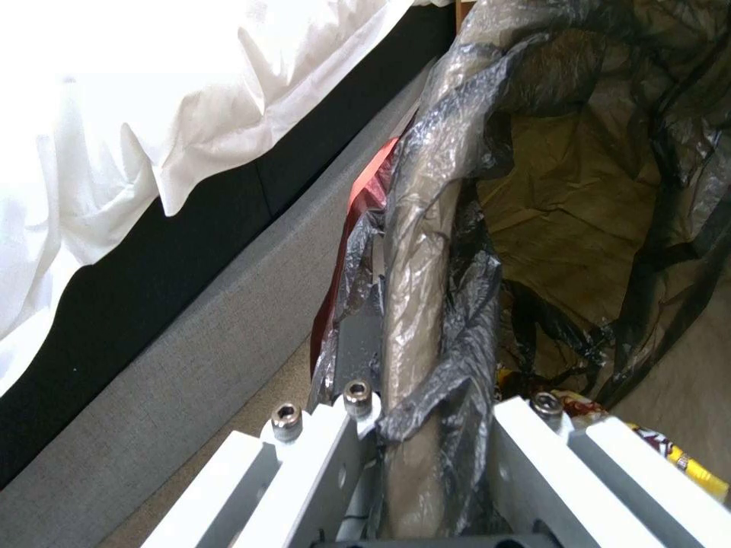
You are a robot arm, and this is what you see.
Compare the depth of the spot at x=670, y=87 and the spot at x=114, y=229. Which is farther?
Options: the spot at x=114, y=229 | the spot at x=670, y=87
the spot at x=114, y=229

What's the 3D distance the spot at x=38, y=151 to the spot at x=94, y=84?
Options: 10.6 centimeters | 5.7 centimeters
5.7 centimeters

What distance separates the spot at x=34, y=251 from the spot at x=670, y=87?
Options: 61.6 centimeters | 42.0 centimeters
42.0 centimeters

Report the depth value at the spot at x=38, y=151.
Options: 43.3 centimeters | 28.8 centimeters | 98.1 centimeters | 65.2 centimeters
28.8 centimeters

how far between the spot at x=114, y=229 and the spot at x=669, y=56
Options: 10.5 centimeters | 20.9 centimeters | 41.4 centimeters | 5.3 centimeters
41.4 centimeters

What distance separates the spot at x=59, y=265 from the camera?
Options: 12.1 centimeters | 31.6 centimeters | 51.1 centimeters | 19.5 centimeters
31.6 centimeters

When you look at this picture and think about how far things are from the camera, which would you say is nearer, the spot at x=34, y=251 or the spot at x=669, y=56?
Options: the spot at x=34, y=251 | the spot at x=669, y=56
the spot at x=669, y=56

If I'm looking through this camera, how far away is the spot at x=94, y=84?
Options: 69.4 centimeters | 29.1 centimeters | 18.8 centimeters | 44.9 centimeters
29.1 centimeters

